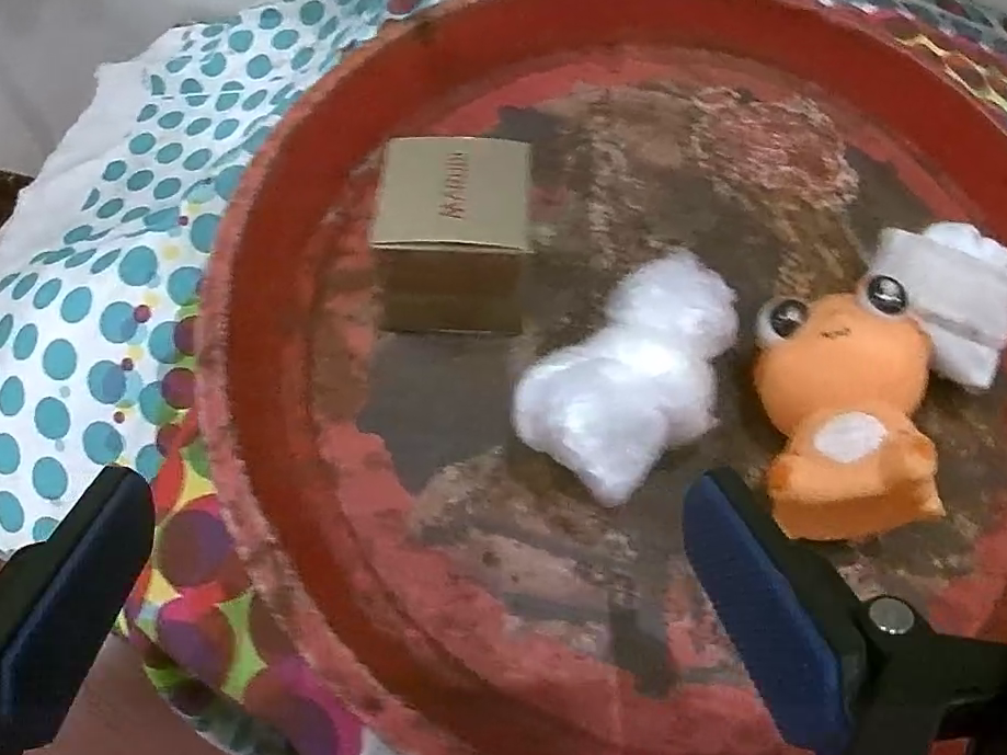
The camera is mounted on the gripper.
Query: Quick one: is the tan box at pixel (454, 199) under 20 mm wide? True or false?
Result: False.
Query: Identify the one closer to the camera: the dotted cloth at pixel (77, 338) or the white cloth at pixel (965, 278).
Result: white cloth
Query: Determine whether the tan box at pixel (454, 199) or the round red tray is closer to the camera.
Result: round red tray
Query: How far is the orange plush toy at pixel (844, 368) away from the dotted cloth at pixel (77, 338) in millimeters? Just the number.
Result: 370
